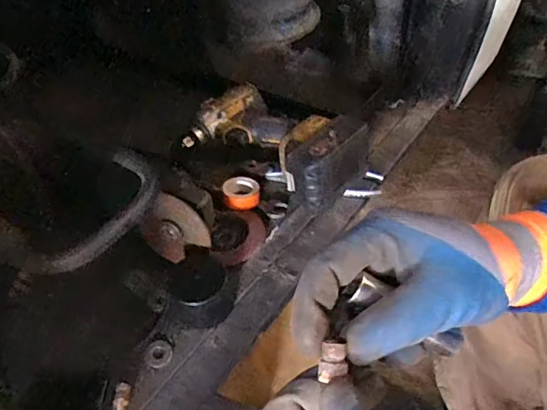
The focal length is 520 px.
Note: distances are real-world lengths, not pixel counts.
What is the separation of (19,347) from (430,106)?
2.094 ft

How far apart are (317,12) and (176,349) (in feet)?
1.942

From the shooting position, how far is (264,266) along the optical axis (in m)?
0.585

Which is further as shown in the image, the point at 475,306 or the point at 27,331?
the point at 27,331

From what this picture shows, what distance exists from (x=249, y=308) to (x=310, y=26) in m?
0.514

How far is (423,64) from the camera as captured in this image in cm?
75.4

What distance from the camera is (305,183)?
585 millimetres

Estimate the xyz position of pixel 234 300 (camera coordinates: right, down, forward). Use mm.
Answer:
(-42, 103, 558)

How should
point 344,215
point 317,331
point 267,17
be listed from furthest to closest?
point 267,17
point 344,215
point 317,331

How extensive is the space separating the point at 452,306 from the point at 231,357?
11.97 inches

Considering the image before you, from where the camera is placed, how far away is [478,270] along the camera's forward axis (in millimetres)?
278

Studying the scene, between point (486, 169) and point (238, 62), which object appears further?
point (486, 169)

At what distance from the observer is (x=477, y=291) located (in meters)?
0.274

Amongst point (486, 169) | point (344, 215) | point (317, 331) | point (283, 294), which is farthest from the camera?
point (486, 169)

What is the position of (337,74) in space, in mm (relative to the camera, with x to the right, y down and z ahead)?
(112, -230, 904)

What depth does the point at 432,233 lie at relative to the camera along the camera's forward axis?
28.8 cm

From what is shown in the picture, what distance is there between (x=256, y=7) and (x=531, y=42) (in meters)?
0.884

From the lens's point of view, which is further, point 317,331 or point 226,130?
point 226,130

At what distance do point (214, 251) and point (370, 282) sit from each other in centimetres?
32.7

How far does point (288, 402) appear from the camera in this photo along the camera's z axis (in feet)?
0.868

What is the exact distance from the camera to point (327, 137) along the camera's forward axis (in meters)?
0.597

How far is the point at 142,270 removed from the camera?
0.585 m

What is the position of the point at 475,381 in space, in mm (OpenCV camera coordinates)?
(231, 203, 589)
